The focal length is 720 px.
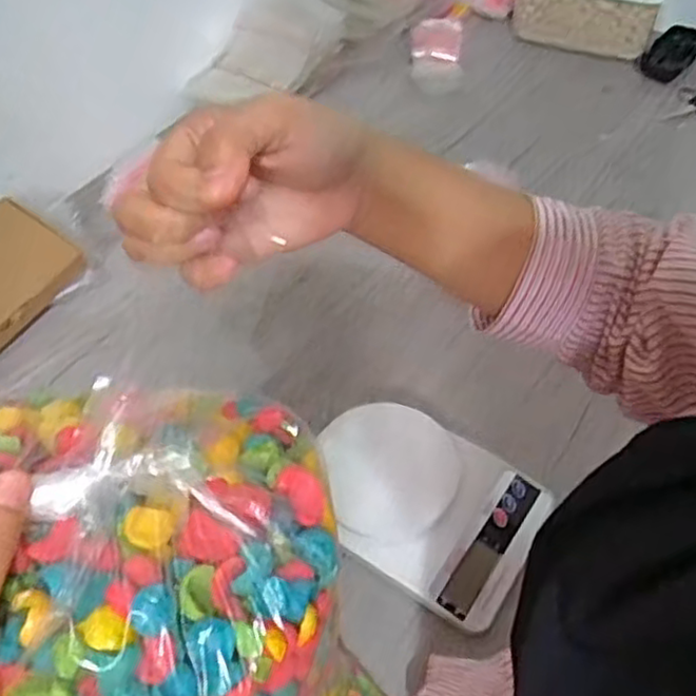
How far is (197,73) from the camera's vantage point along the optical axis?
0.897 m

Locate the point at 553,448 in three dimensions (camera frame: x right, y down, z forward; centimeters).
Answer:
(17.1, 8.4, 59.9)

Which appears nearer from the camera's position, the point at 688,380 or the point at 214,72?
the point at 688,380

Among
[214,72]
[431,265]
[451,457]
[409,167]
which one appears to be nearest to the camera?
[409,167]

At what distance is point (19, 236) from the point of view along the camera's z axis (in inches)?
27.32

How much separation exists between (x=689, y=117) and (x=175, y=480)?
861 mm

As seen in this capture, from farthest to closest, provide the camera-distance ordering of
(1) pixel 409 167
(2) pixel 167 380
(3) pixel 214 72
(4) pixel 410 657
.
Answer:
(3) pixel 214 72 > (2) pixel 167 380 > (4) pixel 410 657 > (1) pixel 409 167

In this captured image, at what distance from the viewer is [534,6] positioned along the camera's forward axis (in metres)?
0.932

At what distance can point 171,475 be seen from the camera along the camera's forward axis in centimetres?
23.2

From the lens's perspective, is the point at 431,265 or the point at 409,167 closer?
the point at 409,167

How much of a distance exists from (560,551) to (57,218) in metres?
0.618

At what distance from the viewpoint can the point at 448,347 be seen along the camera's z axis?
63.7cm

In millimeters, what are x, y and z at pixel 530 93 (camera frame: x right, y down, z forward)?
(230, -321, 903)

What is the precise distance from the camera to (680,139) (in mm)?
862

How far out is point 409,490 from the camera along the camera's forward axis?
1.755 feet

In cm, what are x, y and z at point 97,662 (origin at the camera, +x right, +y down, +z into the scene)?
(-7.1, 9.0, 20.4)

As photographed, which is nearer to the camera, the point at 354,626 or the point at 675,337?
the point at 675,337

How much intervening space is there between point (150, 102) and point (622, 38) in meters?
0.607

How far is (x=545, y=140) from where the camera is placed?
2.718ft

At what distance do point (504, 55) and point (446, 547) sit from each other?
746 millimetres

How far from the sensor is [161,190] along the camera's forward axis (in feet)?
0.861

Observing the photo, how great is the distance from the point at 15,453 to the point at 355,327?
41.8 cm

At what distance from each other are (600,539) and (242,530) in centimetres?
13.1
